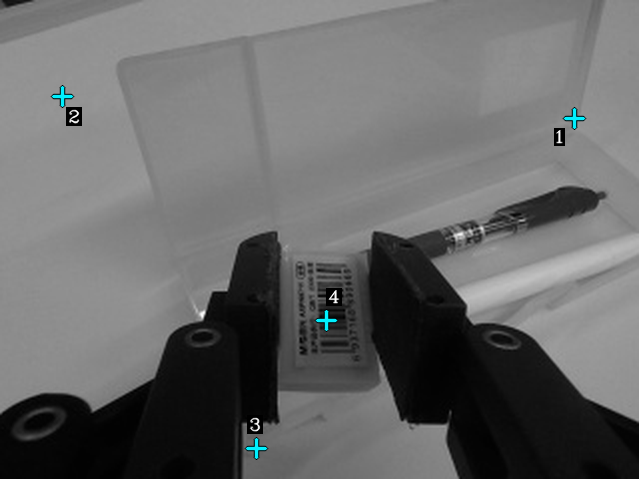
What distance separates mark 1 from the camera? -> Mark 1 lies at roughly 0.232 meters from the camera.
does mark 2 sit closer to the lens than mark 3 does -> nope
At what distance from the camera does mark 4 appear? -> Along the camera's viewing axis, mark 4 is 0.089 meters out.
